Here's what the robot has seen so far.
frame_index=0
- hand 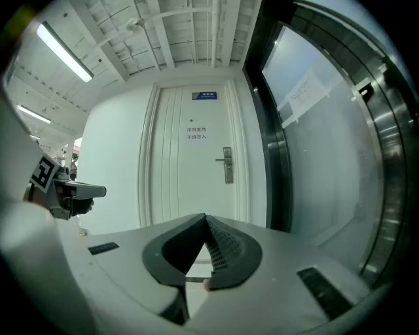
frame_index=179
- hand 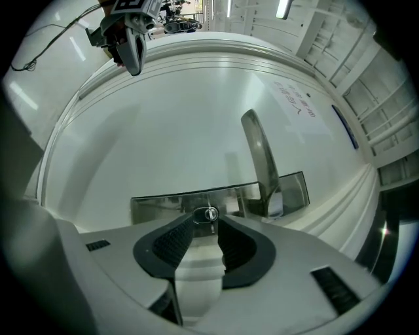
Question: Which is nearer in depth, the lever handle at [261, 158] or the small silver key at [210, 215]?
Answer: Of the lever handle at [261, 158] and the small silver key at [210, 215], the one in front from the camera's view is the lever handle.

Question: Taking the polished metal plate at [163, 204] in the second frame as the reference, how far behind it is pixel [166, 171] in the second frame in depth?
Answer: Pixel [166, 171] in the second frame sits deeper in the scene than the polished metal plate at [163, 204] in the second frame, by 2.1cm.

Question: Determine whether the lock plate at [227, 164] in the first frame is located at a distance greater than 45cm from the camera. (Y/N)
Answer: Y

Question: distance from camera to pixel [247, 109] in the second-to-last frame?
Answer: Pixel [247, 109] in the second-to-last frame is at a depth of 98.1cm.

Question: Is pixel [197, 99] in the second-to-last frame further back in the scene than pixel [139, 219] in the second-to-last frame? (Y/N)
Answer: Y

